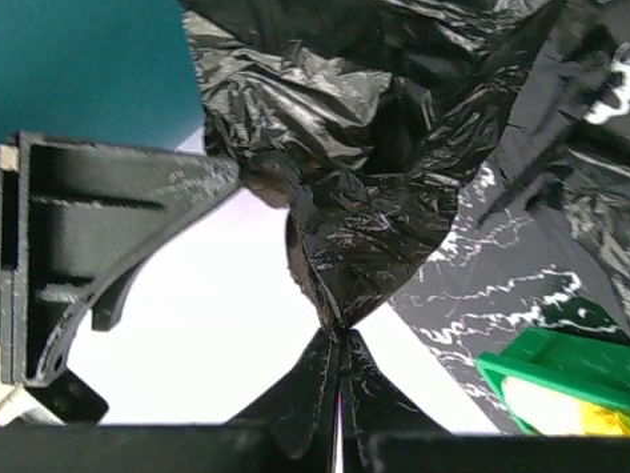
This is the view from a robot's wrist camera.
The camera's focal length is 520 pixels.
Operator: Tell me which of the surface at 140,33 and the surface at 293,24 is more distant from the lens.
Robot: the surface at 140,33
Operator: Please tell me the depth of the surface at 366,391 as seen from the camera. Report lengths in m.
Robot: 0.092 metres
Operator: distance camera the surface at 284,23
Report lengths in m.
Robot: 0.170 metres
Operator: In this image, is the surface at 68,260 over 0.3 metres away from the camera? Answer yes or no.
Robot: no
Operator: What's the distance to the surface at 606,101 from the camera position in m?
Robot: 0.260 metres
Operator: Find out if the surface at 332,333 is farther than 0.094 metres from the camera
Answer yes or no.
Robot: yes
